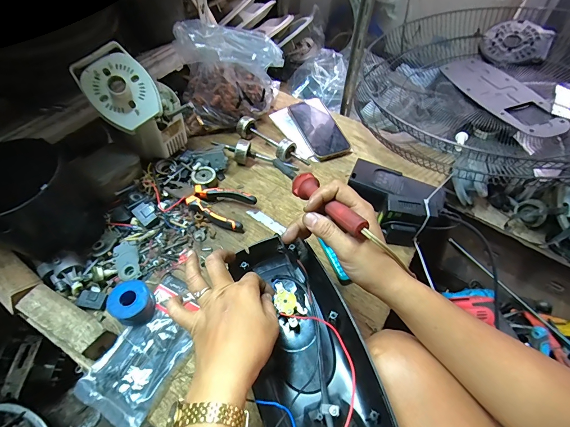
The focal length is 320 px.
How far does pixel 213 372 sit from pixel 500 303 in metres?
0.679

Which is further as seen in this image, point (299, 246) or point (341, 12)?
point (341, 12)

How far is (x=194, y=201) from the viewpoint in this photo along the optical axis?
534 mm

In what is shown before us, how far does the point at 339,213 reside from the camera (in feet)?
1.022

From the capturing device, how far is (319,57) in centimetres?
89.5

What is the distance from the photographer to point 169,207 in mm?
541

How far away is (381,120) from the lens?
0.683m

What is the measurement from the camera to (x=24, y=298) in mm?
418

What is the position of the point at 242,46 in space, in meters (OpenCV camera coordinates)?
(-0.072, -0.284, 0.546)

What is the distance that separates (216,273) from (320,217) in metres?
0.123

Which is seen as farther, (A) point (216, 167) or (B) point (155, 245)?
(A) point (216, 167)

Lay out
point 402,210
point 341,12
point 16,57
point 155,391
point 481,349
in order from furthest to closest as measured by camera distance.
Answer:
point 341,12, point 16,57, point 402,210, point 155,391, point 481,349

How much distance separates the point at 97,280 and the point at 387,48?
1118 mm

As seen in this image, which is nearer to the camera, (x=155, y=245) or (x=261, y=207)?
(x=155, y=245)

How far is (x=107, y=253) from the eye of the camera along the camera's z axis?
0.487 meters

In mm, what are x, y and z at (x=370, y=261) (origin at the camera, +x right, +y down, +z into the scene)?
(83, 47, 311)

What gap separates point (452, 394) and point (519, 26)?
2.684 ft

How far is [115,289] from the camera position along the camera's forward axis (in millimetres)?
445

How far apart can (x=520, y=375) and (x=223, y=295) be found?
0.931 ft

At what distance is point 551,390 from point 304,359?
0.728ft

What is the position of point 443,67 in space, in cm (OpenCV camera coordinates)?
(35.4, -32.5, 71.2)

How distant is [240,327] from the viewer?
11.14 inches

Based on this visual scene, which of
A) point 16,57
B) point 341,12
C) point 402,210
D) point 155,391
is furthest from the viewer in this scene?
point 341,12
